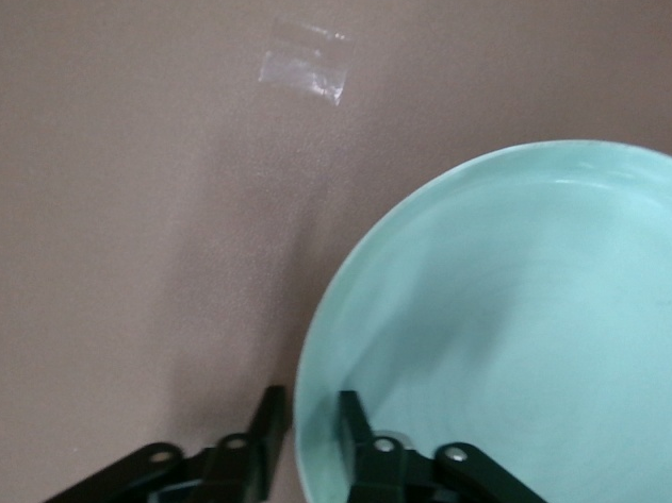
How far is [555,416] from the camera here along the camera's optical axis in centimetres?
15.2

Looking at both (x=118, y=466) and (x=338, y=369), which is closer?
(x=118, y=466)

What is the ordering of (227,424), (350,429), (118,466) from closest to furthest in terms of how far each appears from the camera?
(118,466)
(350,429)
(227,424)

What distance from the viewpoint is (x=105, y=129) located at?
0.14 m

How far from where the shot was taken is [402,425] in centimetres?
15.2

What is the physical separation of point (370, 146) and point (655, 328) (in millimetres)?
122

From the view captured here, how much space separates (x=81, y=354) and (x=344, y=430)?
9.5 cm

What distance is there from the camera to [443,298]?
150 millimetres

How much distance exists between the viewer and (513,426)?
0.498 ft

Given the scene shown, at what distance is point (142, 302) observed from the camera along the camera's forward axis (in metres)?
0.14

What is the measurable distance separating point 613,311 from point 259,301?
0.421 ft

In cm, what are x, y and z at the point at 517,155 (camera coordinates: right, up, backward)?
(6.0, 3.2, -13.6)

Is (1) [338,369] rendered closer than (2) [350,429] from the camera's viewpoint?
No

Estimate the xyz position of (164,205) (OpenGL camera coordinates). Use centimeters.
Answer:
(-5.8, 1.5, -13.9)

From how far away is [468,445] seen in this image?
0.369 feet

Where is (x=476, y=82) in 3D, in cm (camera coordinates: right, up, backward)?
(4.7, 5.6, -13.7)

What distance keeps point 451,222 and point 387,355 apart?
5.3 cm

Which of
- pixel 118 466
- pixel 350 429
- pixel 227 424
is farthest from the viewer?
pixel 227 424

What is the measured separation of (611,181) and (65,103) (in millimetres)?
184

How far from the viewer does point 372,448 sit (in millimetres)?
114

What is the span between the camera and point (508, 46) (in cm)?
13.6
